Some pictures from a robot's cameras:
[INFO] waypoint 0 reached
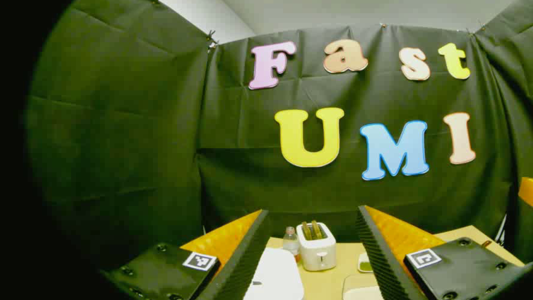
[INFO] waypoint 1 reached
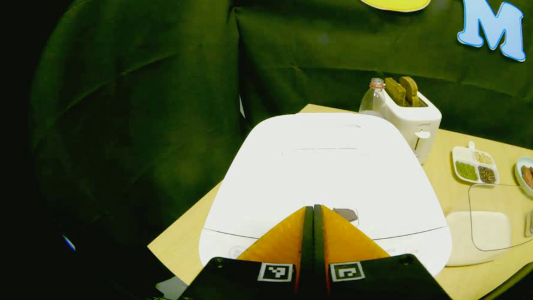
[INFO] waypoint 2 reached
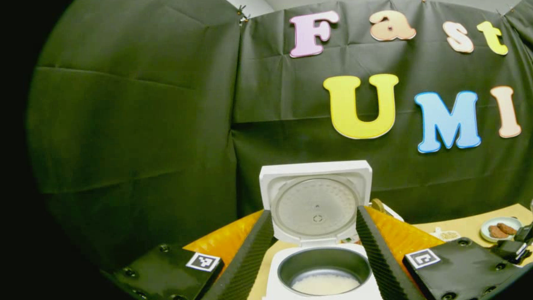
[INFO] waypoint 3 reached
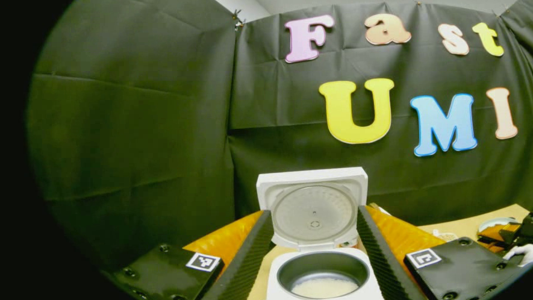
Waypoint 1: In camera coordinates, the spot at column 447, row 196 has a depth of 30 cm.
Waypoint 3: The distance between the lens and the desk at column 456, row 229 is 43 cm.
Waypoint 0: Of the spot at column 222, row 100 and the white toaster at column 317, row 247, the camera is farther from the spot at column 222, row 100.
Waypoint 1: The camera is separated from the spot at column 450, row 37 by 32 cm.
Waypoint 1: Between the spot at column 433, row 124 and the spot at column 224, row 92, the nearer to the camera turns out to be the spot at column 433, row 124.
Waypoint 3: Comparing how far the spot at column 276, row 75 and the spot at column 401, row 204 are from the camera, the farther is the spot at column 276, row 75.
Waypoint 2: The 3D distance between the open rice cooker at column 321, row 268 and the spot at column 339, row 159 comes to 57 cm.
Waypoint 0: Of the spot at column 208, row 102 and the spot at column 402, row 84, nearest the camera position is the spot at column 402, row 84.
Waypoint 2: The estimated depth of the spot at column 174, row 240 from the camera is 70 cm.
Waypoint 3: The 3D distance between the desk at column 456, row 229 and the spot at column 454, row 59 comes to 96 cm.
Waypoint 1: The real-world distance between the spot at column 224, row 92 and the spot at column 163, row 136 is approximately 35 cm.
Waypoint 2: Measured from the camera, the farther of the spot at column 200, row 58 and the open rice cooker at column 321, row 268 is the spot at column 200, row 58.
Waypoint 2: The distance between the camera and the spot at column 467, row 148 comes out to 53 cm.
